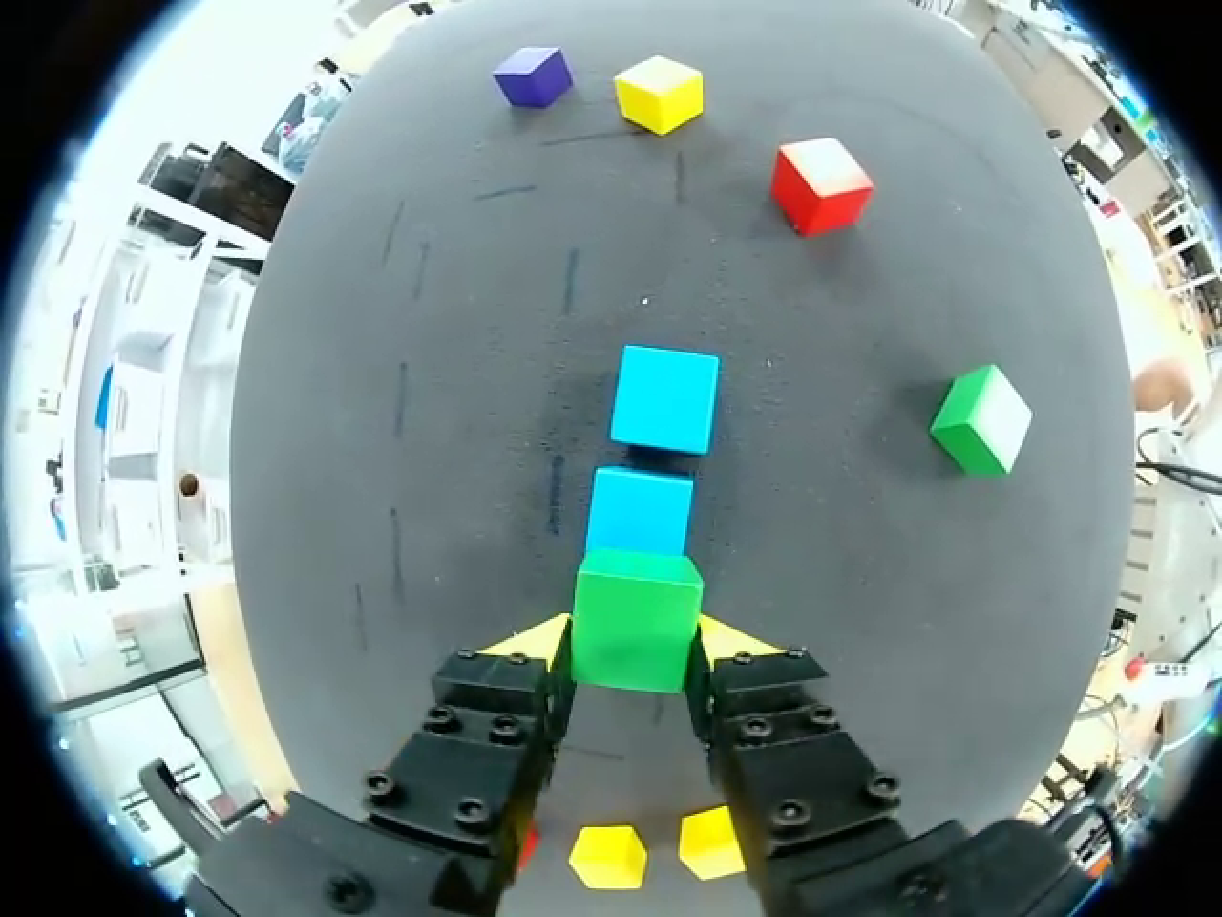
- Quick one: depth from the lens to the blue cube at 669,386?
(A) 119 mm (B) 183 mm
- A
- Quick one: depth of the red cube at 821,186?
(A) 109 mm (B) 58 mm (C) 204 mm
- A
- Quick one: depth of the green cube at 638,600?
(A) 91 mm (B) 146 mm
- A
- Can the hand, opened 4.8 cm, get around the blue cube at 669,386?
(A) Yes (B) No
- A
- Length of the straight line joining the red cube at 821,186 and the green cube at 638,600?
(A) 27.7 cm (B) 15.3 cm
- B
